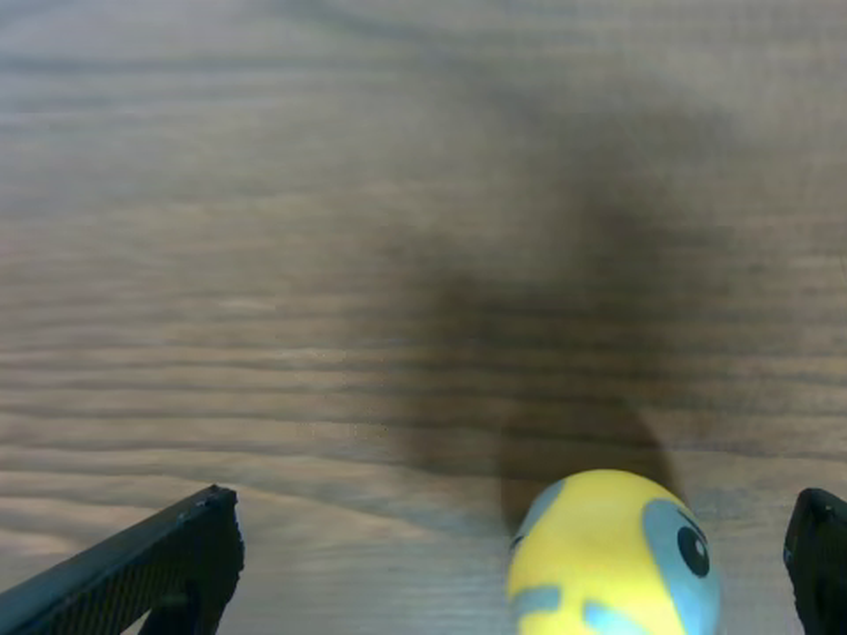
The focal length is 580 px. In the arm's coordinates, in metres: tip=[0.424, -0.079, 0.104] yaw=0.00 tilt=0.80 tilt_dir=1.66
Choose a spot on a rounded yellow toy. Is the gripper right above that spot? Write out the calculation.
Rounded yellow toy: at (613, 572)
Spot straight below the gripper: (522, 522)
Offset right in the picture: about 0.022 m
Offset up in the picture: about -0.011 m
Picture right, in the arm's axes = (cos(yaw), sin(yaw)) = (cos(0.00), sin(0.00)) = (1.000, 0.000)
Picture up, in the arm's axes = (-sin(yaw), cos(yaw)) = (0.000, 1.000)
Move = offset right * picture right + offset up * picture up = 0.022 * (1.000, 0.000) + (-0.011) * (0.000, 1.000) = (0.022, -0.011) m
New position = tip + move = (0.424, -0.079) + (0.022, -0.011) = (0.446, -0.090) m
Length of the move = sqrt(0.022^2 + (-0.011)^2) = 0.025 m
Lined up (within 0.02 m)? 0.025 >= 0.02, so no
